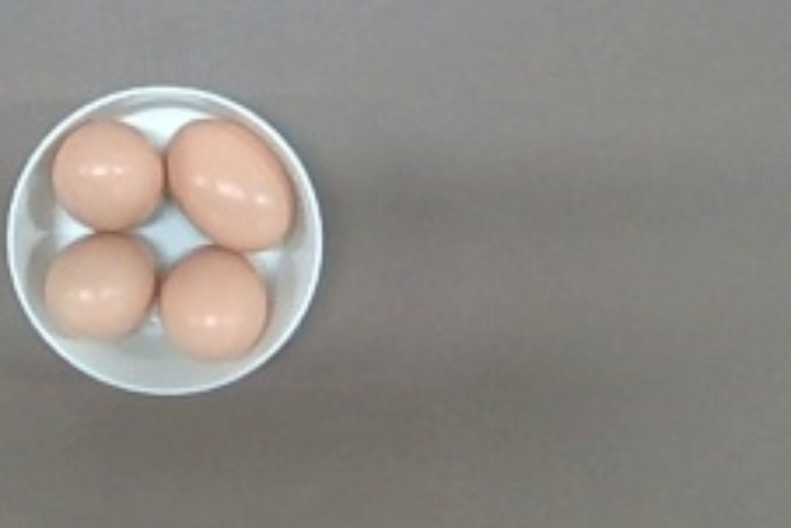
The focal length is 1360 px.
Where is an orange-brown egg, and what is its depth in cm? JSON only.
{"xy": [106, 176], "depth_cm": 50.1}
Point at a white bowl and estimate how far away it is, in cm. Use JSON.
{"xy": [138, 361], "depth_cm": 52.9}
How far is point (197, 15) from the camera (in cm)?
54.5
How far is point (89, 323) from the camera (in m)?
0.51
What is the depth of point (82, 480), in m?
0.58
